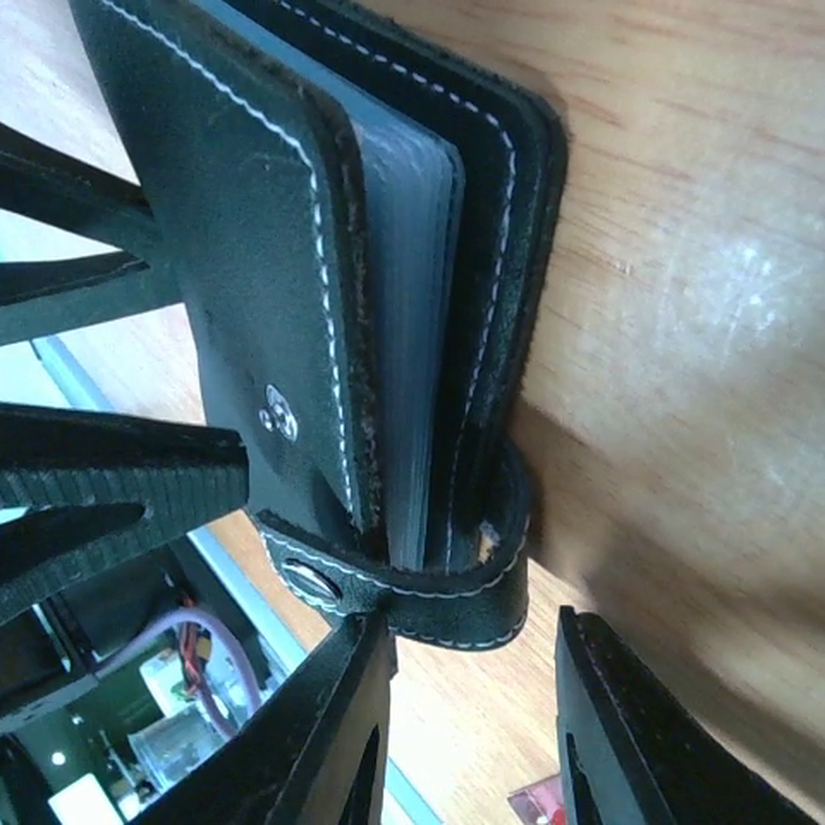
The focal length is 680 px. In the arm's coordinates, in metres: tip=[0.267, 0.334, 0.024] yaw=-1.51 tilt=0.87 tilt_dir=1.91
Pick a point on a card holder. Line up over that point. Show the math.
Card holder: pixel (244, 158)
Where the gripper would land: (541, 594)
Error right in the image ~ -0.023 m
Error up in the image ~ 0.065 m
Image right, in the arm's axes = (cos(yaw), sin(yaw)) = (cos(-1.51), sin(-1.51)) = (0.061, -0.998)
Image up, in the arm's axes = (-sin(yaw), cos(yaw)) = (0.998, 0.061)
Move = error right * image right + error up * image up = -0.023 * (0.061, -0.998) + 0.065 * (0.998, 0.061) = (0.063, 0.027) m
New position = tip + move = (0.267, 0.334) + (0.063, 0.027) = (0.330, 0.361) m
Distance to move = sqrt(0.063**2 + 0.027**2) = 0.069 m
Already lined up (within 0.02 m)? 0.069 >= 0.02, so no
